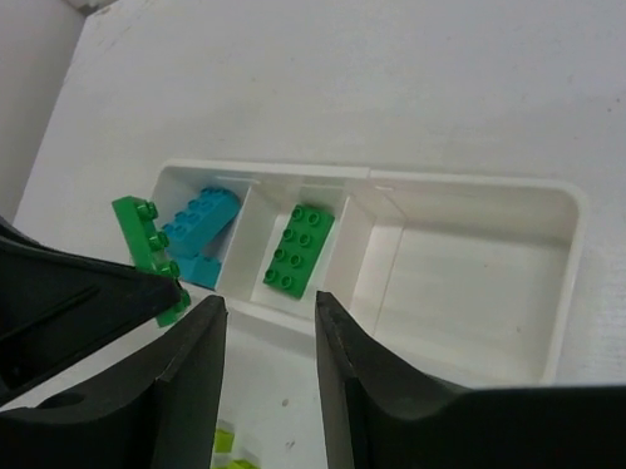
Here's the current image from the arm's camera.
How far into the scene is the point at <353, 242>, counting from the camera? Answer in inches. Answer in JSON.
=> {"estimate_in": 12.5}
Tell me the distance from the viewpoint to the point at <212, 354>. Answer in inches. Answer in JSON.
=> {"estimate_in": 4.7}
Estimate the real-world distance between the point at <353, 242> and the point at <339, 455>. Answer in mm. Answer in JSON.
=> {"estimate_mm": 240}
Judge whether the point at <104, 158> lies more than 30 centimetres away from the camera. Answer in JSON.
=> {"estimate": true}
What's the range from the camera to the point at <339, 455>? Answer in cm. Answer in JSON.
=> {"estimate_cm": 8.2}
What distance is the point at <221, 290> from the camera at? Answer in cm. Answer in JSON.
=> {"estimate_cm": 34.8}
